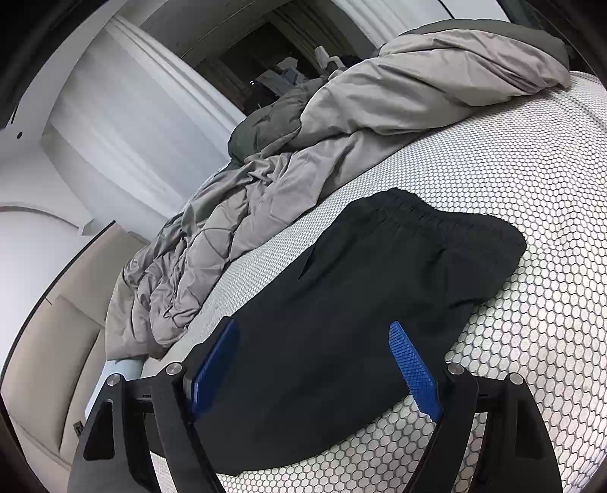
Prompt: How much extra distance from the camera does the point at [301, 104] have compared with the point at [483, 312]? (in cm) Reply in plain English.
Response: By about 42.5 cm.

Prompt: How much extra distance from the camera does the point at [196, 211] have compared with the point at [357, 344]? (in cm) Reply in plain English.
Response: By about 55.7 cm.

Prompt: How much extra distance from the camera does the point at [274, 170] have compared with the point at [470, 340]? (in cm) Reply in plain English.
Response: By about 43.7 cm.

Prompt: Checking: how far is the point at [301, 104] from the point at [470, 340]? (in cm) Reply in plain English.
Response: The distance is about 71.7 cm.

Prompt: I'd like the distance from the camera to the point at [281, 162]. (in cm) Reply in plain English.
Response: I'd estimate 61.3 cm.

